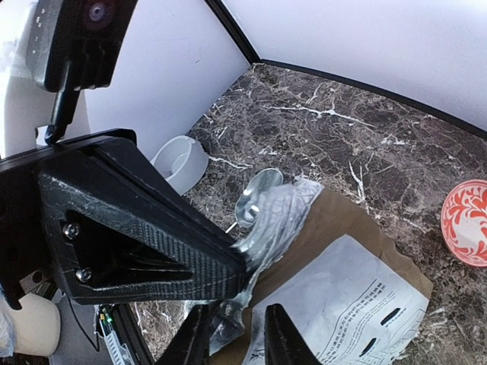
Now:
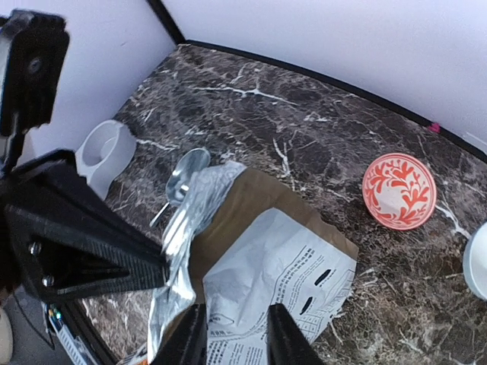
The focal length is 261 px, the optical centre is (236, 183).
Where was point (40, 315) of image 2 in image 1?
[91, 317]
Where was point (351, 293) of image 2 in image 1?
[417, 334]
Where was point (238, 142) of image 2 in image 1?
[313, 164]
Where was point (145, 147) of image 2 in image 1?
[217, 165]
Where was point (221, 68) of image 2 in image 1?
[296, 87]
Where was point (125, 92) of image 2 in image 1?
[199, 109]
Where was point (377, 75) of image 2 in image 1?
[455, 94]
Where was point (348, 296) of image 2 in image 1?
[413, 338]
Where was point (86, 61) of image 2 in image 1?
[160, 77]
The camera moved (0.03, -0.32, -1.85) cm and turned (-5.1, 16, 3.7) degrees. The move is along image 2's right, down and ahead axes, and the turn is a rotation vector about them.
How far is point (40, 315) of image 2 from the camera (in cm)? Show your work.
Same point in image 1: (91, 317)
Lens distortion: too large to triangulate
Estimated depth ≈ 49.5 cm
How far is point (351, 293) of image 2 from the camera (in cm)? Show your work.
Same point in image 1: (417, 334)
Lens distortion: too large to triangulate
Estimated depth ≈ 33.5 cm
